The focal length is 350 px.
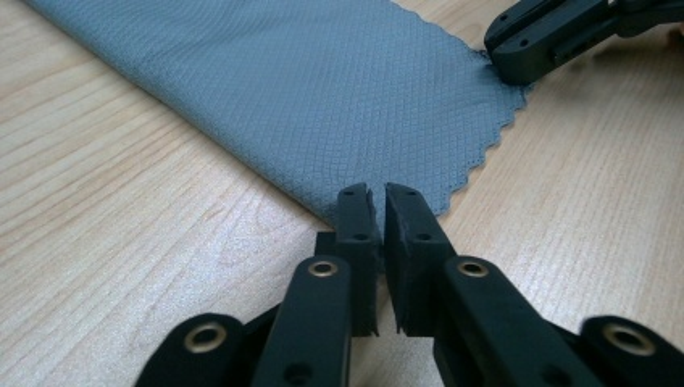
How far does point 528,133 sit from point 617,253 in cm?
5.5

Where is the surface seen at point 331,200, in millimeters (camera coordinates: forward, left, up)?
(108, 3, -2)

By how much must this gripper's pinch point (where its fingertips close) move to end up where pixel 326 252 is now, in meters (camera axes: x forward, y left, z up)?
(-0.034, 0.013, -0.006)

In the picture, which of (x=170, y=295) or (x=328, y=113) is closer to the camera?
(x=170, y=295)

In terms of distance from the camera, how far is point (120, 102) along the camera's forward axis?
137mm

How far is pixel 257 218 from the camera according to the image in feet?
0.38

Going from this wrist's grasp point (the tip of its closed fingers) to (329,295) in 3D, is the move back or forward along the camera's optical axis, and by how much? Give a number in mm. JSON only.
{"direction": "back", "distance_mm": 53}

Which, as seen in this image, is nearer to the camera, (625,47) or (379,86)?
(379,86)

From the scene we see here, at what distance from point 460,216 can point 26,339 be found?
13.0 centimetres

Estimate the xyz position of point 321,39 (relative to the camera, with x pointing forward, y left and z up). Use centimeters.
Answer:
(16.6, 1.0, 7.3)

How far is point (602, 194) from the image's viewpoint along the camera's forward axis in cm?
12.9

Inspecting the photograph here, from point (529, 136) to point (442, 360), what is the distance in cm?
10.9

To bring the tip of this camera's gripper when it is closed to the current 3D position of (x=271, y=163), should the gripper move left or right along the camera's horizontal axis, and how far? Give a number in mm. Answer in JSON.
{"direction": "left", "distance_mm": 34}

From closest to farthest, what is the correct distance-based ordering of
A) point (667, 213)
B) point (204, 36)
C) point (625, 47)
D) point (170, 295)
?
point (170, 295) → point (667, 213) → point (204, 36) → point (625, 47)

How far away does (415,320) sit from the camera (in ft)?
0.24

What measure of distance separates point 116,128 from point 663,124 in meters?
0.23

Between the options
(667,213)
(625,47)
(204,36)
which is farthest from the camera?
(625,47)

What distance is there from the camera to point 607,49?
17.9cm

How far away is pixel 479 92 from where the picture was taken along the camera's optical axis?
15.3cm

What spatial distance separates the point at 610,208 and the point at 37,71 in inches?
9.04

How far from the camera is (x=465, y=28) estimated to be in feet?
0.59

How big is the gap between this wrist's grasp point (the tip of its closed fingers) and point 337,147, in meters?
0.03

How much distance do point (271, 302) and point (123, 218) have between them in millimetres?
56

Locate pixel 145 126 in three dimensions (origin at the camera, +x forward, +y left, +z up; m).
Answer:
(0.131, 0.074, 0.025)

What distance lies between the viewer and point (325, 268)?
69 mm

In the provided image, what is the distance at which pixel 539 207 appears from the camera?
0.12 meters

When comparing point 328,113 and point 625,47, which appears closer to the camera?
point 328,113
